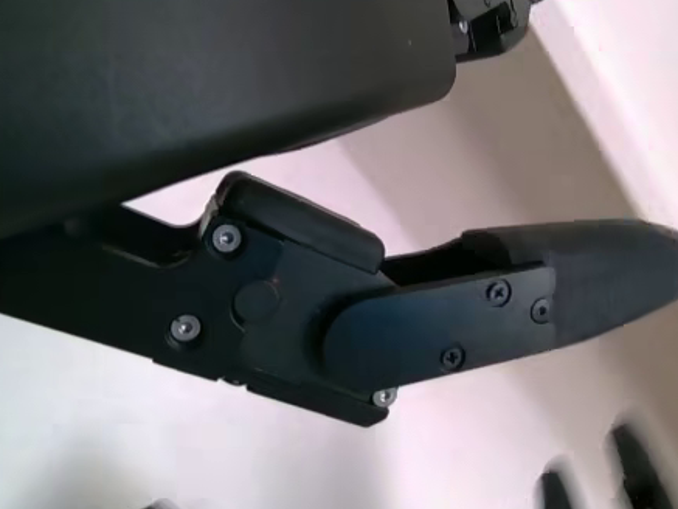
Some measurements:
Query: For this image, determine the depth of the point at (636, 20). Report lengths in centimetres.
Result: 46.9
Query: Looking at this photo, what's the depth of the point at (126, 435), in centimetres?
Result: 27.1
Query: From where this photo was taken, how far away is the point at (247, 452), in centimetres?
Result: 32.0
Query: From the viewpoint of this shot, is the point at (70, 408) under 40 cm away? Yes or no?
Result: Yes
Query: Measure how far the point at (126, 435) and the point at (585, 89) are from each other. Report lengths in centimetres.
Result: 38.8
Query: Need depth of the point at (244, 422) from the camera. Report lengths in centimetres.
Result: 32.7
